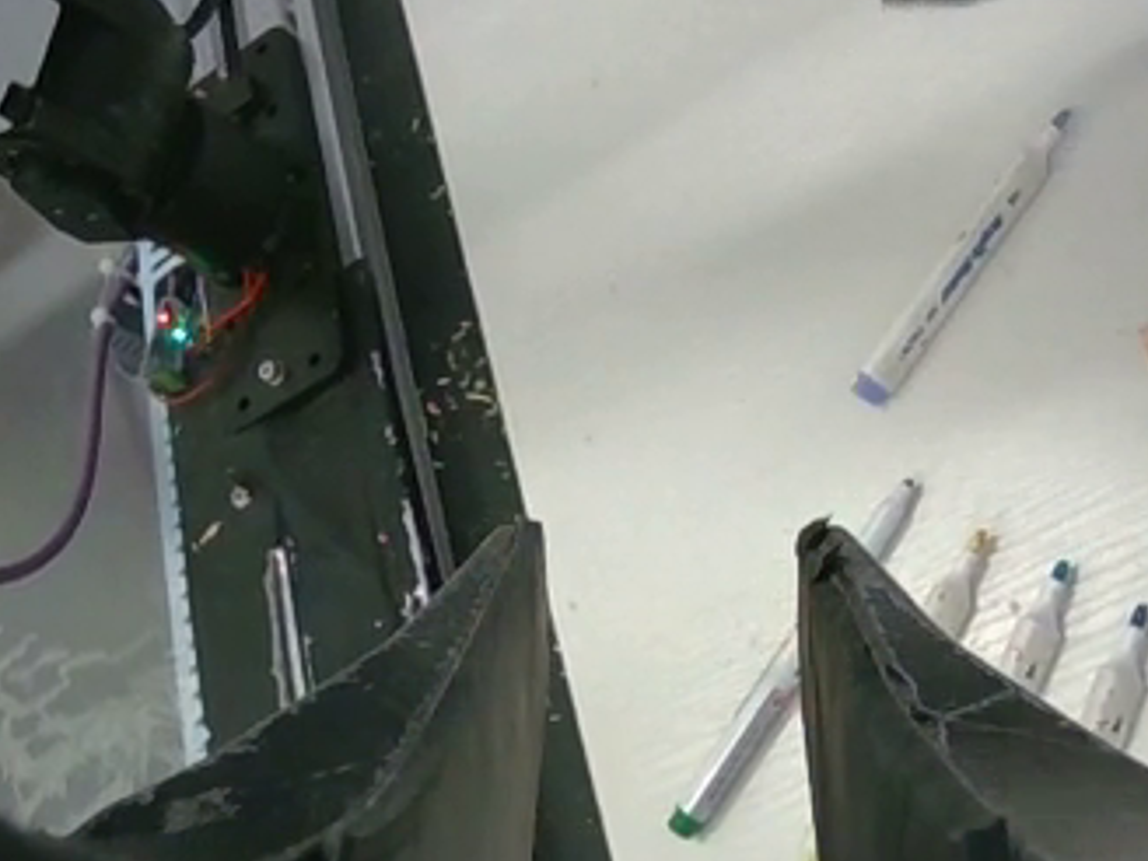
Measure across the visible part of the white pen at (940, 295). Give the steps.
True size: about 11.3 cm
Edge pixels: (866, 401), (1070, 112)
Apparent size = sqrt((1070 - 866)^2 + (401 - 112)^2) = 354 px
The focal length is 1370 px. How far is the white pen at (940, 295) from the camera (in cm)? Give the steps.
Depth = focal length * true size / apparent size = 1370 * 11.3 / 354 = 43.7 cm
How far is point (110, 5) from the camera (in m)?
0.50
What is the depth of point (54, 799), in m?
0.56
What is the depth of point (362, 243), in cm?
58.2
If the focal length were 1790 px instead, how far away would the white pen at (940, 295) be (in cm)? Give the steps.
Depth = focal length * true size / apparent size = 1790 * 11.3 / 354 = 57.1 cm
